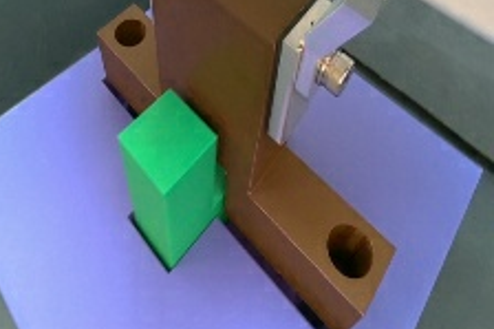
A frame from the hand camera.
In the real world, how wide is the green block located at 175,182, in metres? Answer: 0.061 metres
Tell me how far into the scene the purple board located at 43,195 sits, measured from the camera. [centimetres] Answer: 19.0 centimetres
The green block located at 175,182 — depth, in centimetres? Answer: 13.6 centimetres
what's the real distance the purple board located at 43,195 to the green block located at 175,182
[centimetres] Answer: 9.6 centimetres
